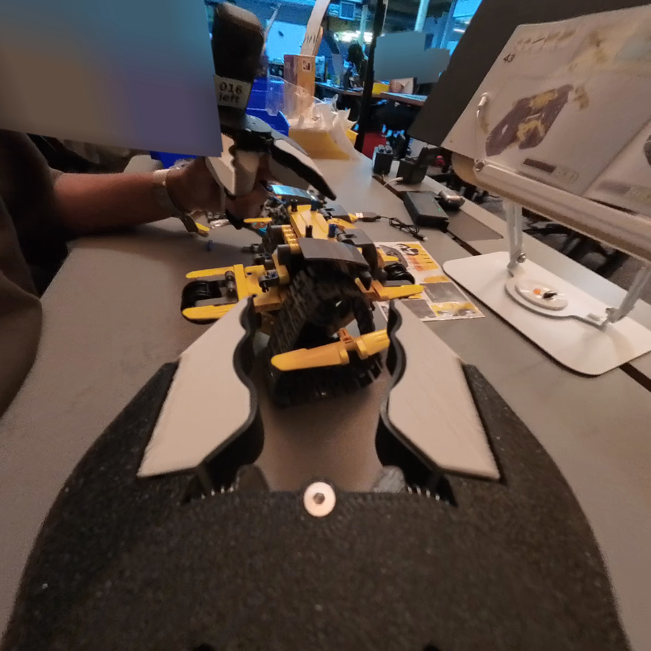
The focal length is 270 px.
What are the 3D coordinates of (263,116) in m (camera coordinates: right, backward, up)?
(-0.162, -0.720, 0.550)

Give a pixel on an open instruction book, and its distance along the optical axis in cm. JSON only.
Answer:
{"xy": [563, 105], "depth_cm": 25.1}

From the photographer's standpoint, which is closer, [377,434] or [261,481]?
[261,481]

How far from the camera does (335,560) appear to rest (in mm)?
44

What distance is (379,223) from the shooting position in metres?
0.513

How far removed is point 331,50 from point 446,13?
2.607 m

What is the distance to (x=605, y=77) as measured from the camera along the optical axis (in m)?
0.229

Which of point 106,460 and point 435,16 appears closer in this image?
point 106,460

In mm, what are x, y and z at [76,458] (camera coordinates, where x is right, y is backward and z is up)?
(-169, -185, -90)

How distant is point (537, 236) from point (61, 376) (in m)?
2.818

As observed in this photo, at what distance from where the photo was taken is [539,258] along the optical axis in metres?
0.466

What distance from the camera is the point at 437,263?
424 millimetres

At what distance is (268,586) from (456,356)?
80 millimetres

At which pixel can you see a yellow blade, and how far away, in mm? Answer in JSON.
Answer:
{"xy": [331, 350], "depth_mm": 158}

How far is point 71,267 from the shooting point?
336 mm

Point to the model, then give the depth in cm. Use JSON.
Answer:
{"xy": [317, 271], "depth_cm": 17.7}

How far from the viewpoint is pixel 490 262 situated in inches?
17.04

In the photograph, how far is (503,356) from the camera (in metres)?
0.290

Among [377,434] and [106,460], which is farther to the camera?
[377,434]

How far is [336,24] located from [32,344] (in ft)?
21.878
